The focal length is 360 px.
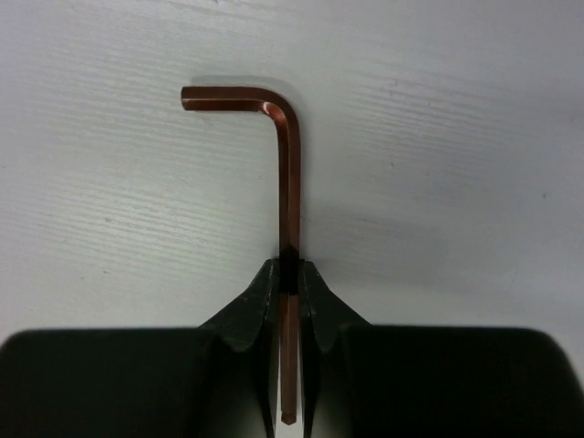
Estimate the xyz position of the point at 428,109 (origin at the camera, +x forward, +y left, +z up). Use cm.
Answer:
(12.1, -4.7, 3.7)

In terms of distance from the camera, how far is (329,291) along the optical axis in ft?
0.338

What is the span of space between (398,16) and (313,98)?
3.5 centimetres

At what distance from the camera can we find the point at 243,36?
0.115 m

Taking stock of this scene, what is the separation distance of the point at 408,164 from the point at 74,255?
13.9cm

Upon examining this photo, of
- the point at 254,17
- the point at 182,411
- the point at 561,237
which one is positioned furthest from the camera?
the point at 561,237

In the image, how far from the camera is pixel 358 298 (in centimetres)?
15.2

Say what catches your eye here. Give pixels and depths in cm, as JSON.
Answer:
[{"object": "hex key", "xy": [290, 182], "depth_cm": 13.2}]

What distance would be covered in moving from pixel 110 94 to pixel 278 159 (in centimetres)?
6.2

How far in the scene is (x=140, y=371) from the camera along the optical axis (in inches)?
1.24

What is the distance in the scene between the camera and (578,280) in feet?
0.474

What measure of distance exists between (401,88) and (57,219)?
14.0 centimetres

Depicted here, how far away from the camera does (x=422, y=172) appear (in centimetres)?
12.9

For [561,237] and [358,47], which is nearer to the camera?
[358,47]

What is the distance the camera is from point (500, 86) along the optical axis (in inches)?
4.61

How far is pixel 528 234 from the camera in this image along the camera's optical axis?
0.137 metres

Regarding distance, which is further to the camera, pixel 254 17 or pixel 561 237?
pixel 561 237

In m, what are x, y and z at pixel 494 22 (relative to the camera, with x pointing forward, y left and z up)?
(0.110, -0.064, 0.060)
